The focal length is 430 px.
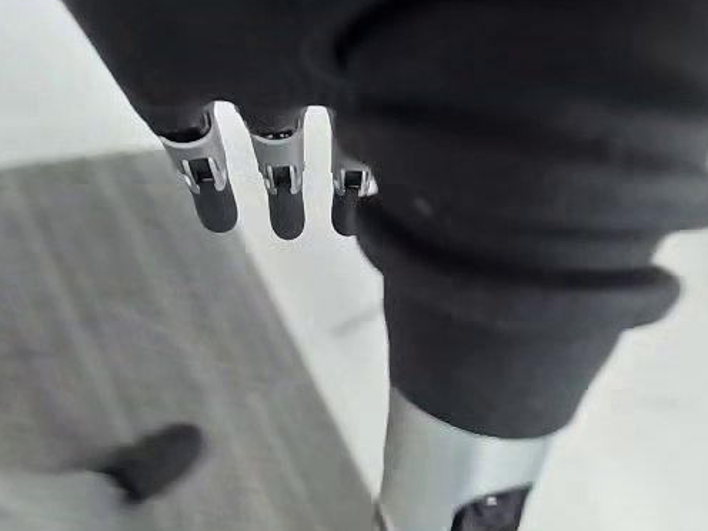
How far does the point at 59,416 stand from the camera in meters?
0.54

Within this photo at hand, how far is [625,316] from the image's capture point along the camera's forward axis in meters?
0.06

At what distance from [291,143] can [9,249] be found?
1.948 ft

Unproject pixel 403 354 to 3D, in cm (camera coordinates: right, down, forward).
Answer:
(0.8, 1.4, 6.9)

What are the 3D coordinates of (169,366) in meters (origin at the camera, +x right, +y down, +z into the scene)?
(-0.258, 0.141, 0.617)

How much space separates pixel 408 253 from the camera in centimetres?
6.2

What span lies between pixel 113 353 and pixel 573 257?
2.118 feet

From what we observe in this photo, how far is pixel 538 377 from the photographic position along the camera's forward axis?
0.199 feet

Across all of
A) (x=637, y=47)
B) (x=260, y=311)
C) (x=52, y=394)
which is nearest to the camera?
(x=637, y=47)

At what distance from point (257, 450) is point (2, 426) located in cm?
30.0

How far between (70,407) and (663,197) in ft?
2.15

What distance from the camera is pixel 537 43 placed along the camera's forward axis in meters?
0.05

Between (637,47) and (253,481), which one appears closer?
(637,47)

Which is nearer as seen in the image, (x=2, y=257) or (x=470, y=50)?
(x=470, y=50)

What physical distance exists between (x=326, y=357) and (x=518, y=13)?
0.69 meters

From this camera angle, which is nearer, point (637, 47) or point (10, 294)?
point (637, 47)

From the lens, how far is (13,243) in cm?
58.4

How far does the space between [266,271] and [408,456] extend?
2.166 feet

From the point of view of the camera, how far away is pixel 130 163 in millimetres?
694

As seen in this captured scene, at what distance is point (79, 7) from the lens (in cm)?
6.7

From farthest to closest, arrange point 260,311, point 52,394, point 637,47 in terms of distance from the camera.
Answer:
point 260,311, point 52,394, point 637,47

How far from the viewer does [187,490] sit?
0.57m

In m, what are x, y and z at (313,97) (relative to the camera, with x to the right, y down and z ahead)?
(-0.007, -0.028, 0.074)
